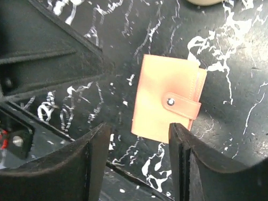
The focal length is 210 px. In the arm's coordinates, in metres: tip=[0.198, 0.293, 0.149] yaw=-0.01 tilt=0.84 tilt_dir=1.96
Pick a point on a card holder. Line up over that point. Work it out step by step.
Card holder: at (161, 95)
Going straight down, the gripper lands at: (178, 106)
Gap right in the image ≈ -0.023 m
Gap up in the image ≈ 0.012 m
Image right, in the arm's axes = (cos(yaw), sin(yaw)) = (cos(-0.01), sin(-0.01)) = (1.000, -0.010)
Image up, in the arm's axes = (-sin(yaw), cos(yaw)) = (0.010, 1.000)
Move = gap right × image right + gap up × image up = -0.023 × (1.000, -0.010) + 0.012 × (0.010, 1.000) = (-0.023, 0.012) m
Target = tip + move = (0.198, 0.293) + (-0.023, 0.012) = (0.175, 0.305) m
Length of the move = √((-0.023)² + 0.012²) = 0.026 m
Already lined up (within 0.02 m)? 0.026 ≥ 0.02, so no
